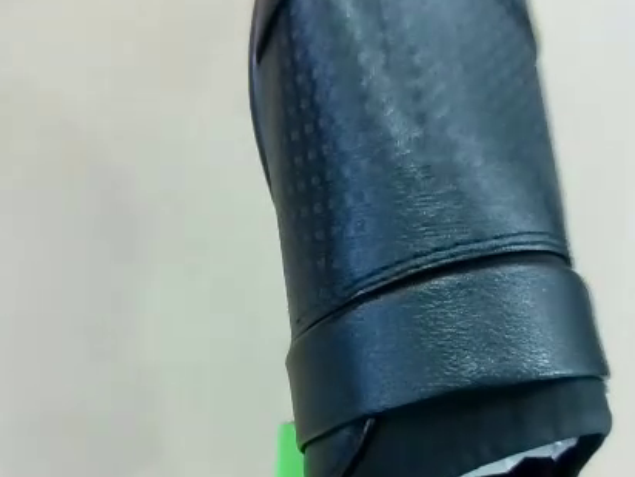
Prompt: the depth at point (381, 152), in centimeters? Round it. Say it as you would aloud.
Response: Ten centimetres

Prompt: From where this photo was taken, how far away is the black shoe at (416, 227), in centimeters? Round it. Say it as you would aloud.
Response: Ten centimetres

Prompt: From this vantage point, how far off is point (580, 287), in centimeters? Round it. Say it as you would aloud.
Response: Ten centimetres

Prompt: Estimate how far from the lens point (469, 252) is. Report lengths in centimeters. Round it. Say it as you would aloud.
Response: Nine centimetres

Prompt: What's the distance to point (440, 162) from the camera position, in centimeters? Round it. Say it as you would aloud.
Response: Ten centimetres

